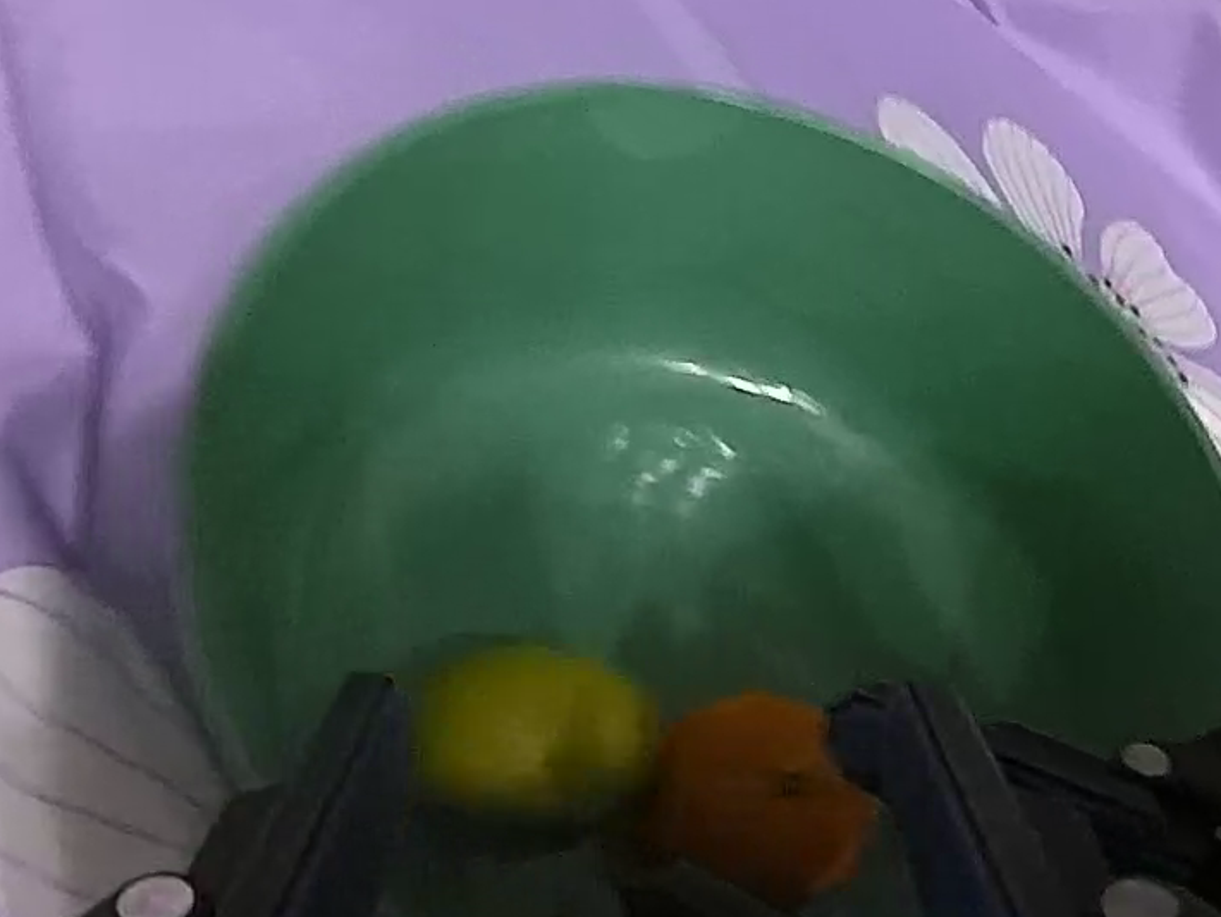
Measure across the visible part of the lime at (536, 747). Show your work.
Real size: about 3.0 cm
Edge pixels: (536, 646), (536, 819)
Apparent size = 819 - 646 = 173 px
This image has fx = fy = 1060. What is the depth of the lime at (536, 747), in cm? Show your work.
Depth = focal length * real size / apparent size = 1060 * 3.0 / 173 = 18.4 cm
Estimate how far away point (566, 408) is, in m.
0.232
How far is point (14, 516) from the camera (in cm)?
15.7
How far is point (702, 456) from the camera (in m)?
0.243
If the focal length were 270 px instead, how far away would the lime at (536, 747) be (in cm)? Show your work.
Depth = focal length * real size / apparent size = 270 * 3.0 / 173 = 4.7 cm
